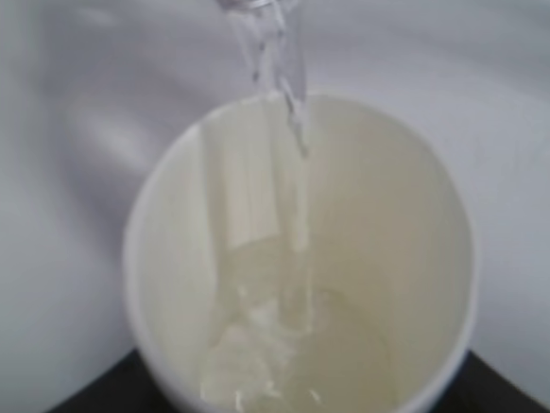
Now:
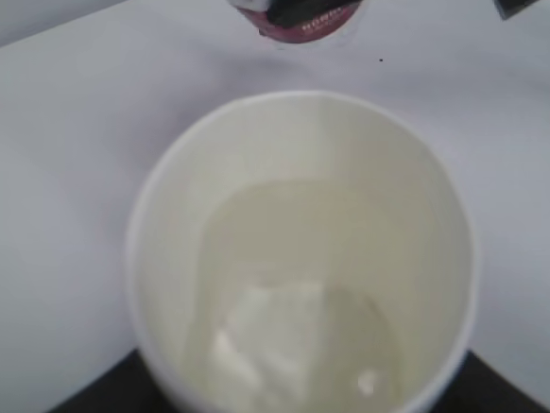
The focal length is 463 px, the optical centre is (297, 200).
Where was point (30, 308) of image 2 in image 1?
out of view
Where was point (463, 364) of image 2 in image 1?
on the gripper
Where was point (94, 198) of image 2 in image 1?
out of view
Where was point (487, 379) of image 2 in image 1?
on the gripper
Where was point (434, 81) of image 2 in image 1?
[329, 42]
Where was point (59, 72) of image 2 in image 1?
out of view
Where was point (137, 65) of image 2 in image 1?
[5, 32]
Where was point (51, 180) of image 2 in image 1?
out of view
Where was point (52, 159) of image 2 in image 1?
out of view
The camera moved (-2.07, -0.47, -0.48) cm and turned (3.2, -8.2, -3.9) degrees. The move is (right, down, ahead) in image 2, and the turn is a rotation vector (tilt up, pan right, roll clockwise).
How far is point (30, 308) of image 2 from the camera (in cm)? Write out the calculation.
In image 1: out of view, so can't triangulate
Depth ≈ 19.3 cm
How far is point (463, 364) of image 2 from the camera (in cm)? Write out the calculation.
In image 1: it moves with the camera, so can't triangulate
Depth ≈ 9.1 cm
